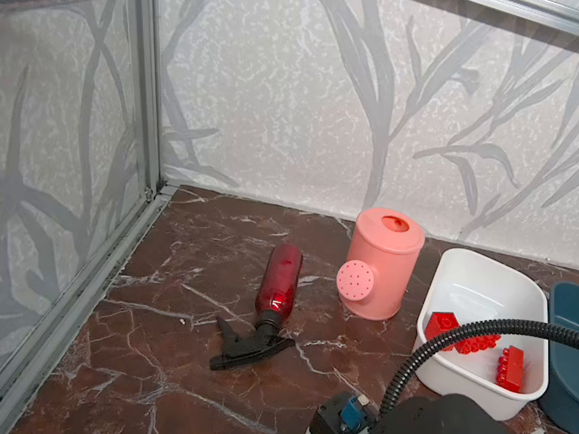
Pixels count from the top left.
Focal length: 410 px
Q1. The spot at pixel 140,414 is how far from the camera? Measure in metres. A rough figure will do. Reply in plain English.
A1. The spot at pixel 140,414 has a depth from the camera of 0.42 meters.

Q2. depth of the spot at pixel 341,116
Measure in metres. A rough figure will do. Reply in plain English.
A2. The range from the camera to the spot at pixel 341,116 is 0.71 meters.

Q3. Of the spot at pixel 358,311 and the spot at pixel 302,396, which has the smaller depth? Reply in plain English.
A3. When the spot at pixel 358,311 and the spot at pixel 302,396 are compared by distance to the camera, the closer is the spot at pixel 302,396.

Q4. What distance separates the spot at pixel 100,315 from the camera? Measure in metres. A rough figure will do. Reply in plain English.
A4. Looking through the camera, the spot at pixel 100,315 is about 0.52 meters away.

Q5. Where along the depth axis is the spot at pixel 461,306, counting from the camera? Measure in metres. A rough figure will do. Reply in plain English.
A5. By my estimate, the spot at pixel 461,306 is 0.60 meters from the camera.

Q6. Quick check: how far is the spot at pixel 140,414 from the spot at pixel 358,311? Measure in metres. A rough figure will do. Reply in plain English.
A6. The spot at pixel 358,311 lies at a distance from the spot at pixel 140,414 of about 0.28 meters.

Q7. what depth is the spot at pixel 97,8 at
Measure in metres. A rough figure will do. Reply in plain English.
A7. In camera coordinates, the spot at pixel 97,8 has a depth of 0.59 meters.

